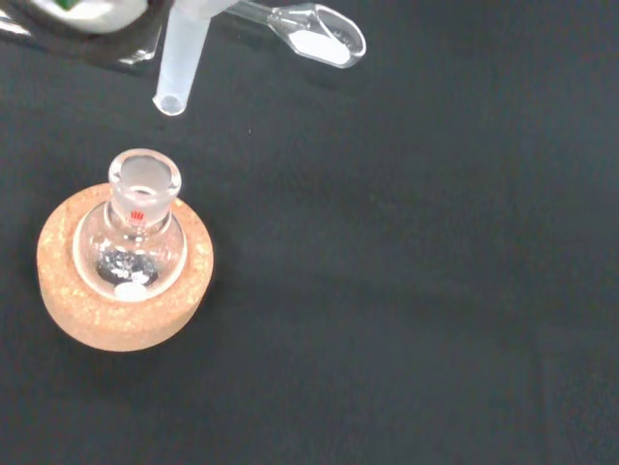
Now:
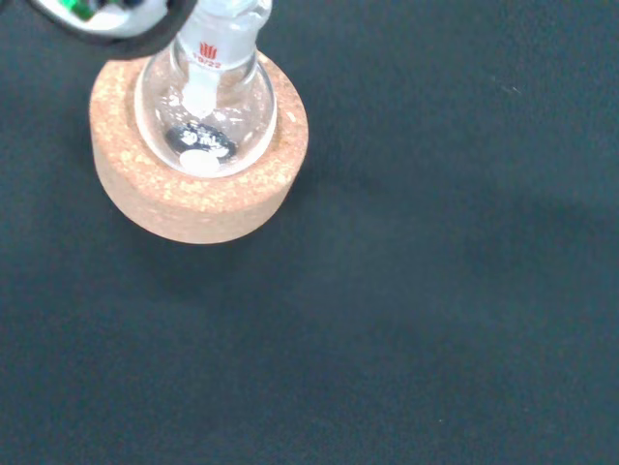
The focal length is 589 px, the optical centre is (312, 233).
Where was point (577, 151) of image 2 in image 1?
[438, 253]
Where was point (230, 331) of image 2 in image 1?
[149, 421]
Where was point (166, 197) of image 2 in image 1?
[96, 322]
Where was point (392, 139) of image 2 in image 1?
[287, 251]
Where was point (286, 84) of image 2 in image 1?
[197, 222]
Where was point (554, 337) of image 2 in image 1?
[413, 410]
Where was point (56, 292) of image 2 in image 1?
[9, 396]
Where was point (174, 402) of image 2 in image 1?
out of view
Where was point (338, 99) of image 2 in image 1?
[244, 220]
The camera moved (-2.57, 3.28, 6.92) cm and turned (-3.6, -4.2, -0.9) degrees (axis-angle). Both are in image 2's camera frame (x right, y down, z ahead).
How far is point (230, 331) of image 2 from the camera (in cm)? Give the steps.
Match in image 1: (149, 421)
Lens distortion: small
Corrected for the turn = (149, 421) rotated by (3.6, 4.2, 0.9) degrees = (195, 376)
Parallax in y = 376 - 331 = 45 px
Pixels from centre = 376 - 233 = 143 px
Depth = (focal length · move down - pixels from centre · move ahead) / parallax = (589 · 3.28 - 143 · 6.92) / 45 = (1931.92 - 989.56) / 45 = 942.36 / 45 = 20.9 cm
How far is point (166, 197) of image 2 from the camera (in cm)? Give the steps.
Match in image 1: (96, 322)
Lens distortion: small
Corrected for the turn = (96, 322) rotated by (3.6, 4.2, 0.9) degrees = (144, 280)
Parallax in y = 280 - 197 = 83 px
Pixels from centre = 280 - 233 = 47 px
Depth = (focal length · move down - pixels from centre · move ahead) / parallax = (589 · 3.28 - 47 · 6.92) / 83 = (1931.92 - 325.24) / 83 = 1606.68 / 83 = 19.4 cm
